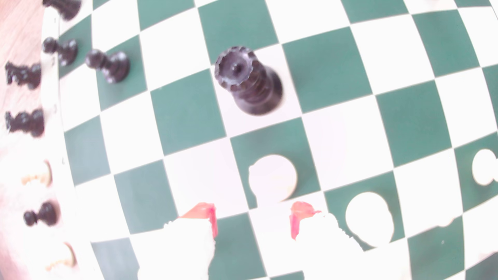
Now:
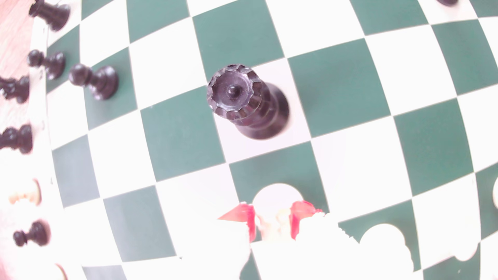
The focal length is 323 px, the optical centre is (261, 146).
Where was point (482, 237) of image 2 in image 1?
[464, 210]
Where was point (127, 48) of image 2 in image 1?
[137, 35]
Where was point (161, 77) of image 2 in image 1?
[169, 62]
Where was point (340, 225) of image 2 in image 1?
[329, 192]
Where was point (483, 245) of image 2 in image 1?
[465, 218]
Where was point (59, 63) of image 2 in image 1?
[72, 50]
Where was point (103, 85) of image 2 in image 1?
[116, 69]
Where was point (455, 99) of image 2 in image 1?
[433, 80]
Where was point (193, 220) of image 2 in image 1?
[197, 189]
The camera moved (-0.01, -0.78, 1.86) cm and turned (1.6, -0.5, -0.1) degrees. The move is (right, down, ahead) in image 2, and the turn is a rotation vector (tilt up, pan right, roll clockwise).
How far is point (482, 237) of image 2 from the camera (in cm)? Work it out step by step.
Same point in image 1: (464, 210)
Lens distortion: too large to triangulate
Depth: about 11.8 cm
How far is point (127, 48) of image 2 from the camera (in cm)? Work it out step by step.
Same point in image 1: (137, 35)
Lens distortion: too large to triangulate
Depth: about 15.1 cm
